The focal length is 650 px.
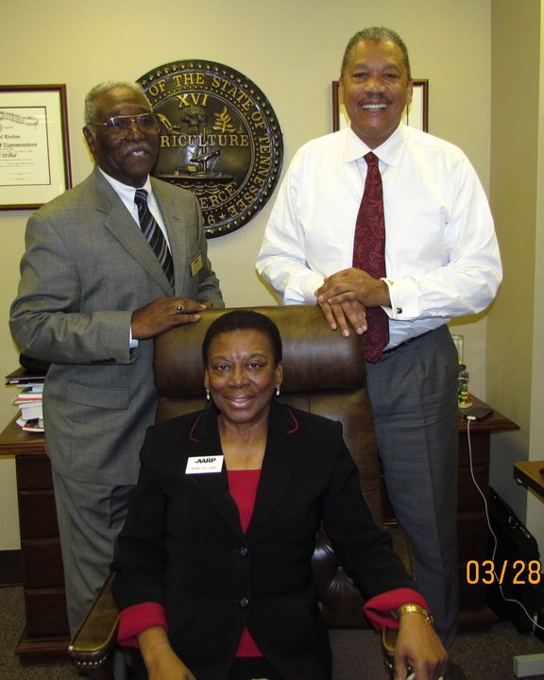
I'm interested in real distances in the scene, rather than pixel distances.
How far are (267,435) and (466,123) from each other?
1.91 metres

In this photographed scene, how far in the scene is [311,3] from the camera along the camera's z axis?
8.84ft

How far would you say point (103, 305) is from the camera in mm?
1877

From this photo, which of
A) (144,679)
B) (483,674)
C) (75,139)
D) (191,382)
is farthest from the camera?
(75,139)

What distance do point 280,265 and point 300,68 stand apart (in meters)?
1.15

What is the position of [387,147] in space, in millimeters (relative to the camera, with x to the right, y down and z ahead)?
(336, -559, 1902)

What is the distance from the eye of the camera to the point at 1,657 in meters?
2.48

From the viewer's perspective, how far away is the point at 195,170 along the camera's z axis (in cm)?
273

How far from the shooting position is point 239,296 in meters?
2.89

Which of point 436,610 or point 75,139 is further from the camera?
point 75,139

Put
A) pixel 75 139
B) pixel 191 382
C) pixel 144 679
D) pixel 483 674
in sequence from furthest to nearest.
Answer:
pixel 75 139 > pixel 483 674 > pixel 191 382 > pixel 144 679

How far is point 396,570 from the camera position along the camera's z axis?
1425mm

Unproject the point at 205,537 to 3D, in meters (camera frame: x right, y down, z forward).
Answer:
(-0.15, 0.44, 1.46)

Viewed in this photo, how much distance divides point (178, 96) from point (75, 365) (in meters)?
1.35

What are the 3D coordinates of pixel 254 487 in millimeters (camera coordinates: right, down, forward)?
(-40, 338, 1497)

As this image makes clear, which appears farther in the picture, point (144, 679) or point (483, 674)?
point (483, 674)

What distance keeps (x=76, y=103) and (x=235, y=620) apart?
7.01 ft

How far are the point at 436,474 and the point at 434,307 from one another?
49 centimetres

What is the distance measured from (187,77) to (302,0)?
0.58 metres

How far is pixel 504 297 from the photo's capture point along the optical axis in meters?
2.74

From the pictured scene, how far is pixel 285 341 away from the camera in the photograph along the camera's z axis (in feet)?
5.57

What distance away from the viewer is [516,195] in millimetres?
2619

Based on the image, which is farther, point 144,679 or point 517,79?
point 517,79
